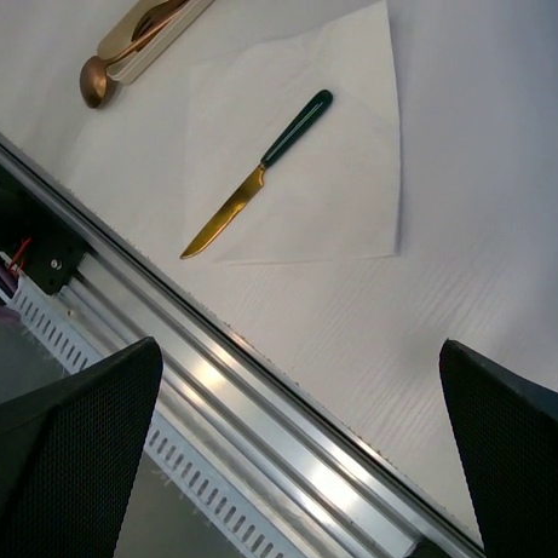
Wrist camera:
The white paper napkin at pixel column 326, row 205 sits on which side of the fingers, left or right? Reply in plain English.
Right, I think.

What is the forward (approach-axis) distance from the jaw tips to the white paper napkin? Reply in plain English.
Around 223 mm to go.

